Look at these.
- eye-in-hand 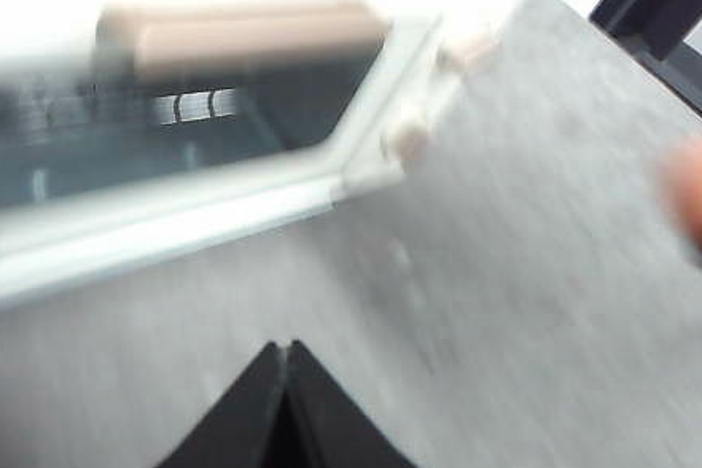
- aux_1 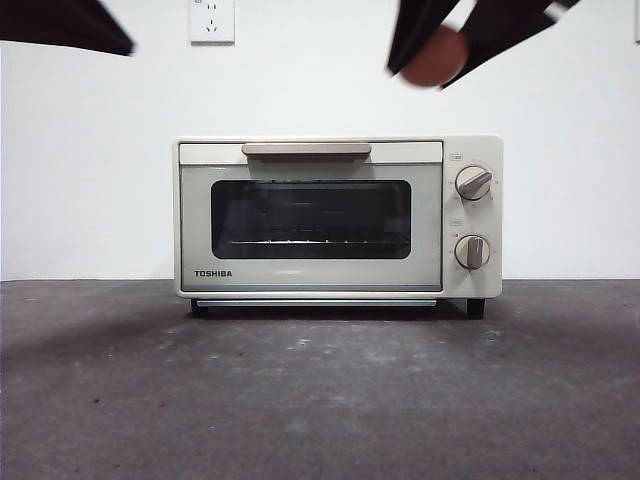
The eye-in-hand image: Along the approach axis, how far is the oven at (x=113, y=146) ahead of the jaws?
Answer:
34.1 cm
